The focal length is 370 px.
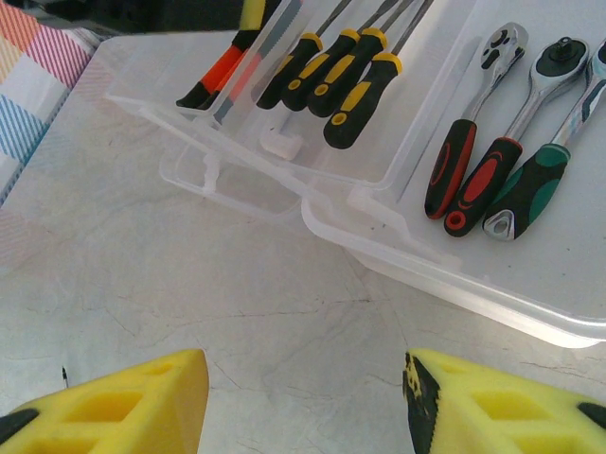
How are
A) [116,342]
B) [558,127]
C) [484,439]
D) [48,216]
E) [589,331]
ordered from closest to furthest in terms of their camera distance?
[484,439], [589,331], [558,127], [116,342], [48,216]

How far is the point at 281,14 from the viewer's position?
0.700 feet

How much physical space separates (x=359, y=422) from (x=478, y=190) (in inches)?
5.87

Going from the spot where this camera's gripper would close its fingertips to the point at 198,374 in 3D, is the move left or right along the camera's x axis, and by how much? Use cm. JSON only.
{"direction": "left", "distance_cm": 2.5}

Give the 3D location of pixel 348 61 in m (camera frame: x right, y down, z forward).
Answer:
(0.029, -0.096, 0.213)

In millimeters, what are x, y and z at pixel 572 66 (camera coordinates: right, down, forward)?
(168, -99, 227)

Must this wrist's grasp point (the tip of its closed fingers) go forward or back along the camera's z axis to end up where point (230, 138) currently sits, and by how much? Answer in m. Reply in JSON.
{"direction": "forward", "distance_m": 0.101}

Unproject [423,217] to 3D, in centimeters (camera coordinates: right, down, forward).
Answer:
(8.1, -0.7, 24.1)

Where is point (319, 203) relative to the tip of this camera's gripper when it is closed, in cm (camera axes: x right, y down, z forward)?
(0.9, -4.8, 10.1)

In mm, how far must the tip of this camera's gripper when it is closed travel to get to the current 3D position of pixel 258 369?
173

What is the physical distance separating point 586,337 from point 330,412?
0.142 m

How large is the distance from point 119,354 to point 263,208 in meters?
0.177

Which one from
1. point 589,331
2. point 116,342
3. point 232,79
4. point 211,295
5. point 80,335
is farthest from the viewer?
point 80,335

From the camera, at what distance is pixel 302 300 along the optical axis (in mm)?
259

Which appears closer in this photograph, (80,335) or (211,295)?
(211,295)

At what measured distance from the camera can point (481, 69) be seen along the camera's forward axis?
26.4 centimetres

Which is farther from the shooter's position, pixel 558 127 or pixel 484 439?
pixel 558 127

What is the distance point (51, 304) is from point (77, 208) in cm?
12.6

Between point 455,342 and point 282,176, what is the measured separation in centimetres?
13.1

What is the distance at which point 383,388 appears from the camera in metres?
0.211

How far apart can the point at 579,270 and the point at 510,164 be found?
0.227 ft

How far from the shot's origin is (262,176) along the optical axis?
33.2 cm

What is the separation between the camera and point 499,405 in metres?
0.070

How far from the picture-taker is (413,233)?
0.240 metres

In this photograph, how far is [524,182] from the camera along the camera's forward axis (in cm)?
20.5

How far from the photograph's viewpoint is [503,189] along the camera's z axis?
211 millimetres

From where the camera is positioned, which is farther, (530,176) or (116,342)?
(116,342)
